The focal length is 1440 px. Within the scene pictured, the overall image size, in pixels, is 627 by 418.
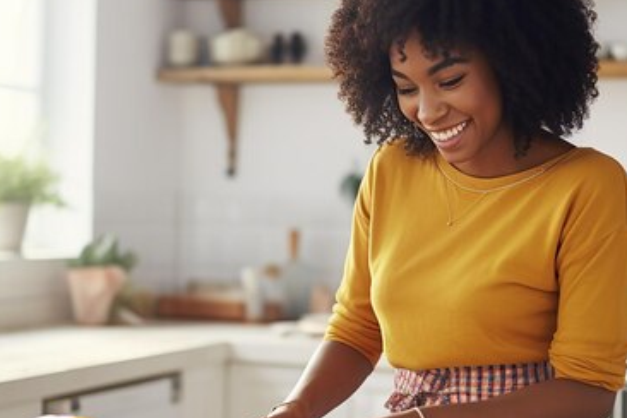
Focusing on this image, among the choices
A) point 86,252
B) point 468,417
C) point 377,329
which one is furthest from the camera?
point 86,252

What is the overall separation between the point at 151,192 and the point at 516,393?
2.75m

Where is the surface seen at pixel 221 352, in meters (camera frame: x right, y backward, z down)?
(-0.24, -3.77, 0.37)

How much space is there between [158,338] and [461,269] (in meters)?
1.90

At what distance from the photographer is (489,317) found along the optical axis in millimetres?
2031

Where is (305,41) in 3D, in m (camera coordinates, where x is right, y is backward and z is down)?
(-0.02, -4.51, -0.52)

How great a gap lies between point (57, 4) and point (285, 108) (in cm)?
77

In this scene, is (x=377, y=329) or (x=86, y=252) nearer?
(x=377, y=329)

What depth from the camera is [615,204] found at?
1954 mm

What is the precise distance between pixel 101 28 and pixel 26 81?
0.89ft

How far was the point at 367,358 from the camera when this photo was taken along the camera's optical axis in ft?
7.53

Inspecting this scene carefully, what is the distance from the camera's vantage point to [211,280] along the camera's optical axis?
183 inches

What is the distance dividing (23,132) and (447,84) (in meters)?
2.43

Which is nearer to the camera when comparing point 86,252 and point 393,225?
point 393,225

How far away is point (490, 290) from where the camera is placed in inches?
79.5

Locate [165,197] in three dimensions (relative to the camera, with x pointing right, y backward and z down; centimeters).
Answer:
(-47, -463, -4)

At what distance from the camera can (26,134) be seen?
418 cm

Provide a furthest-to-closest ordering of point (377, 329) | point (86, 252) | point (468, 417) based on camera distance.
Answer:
point (86, 252), point (377, 329), point (468, 417)

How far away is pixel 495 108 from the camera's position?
205cm

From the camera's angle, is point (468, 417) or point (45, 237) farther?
point (45, 237)

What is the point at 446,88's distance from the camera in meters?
2.00

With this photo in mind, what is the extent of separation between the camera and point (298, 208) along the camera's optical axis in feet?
14.9

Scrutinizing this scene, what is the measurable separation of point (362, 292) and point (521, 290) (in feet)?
1.06
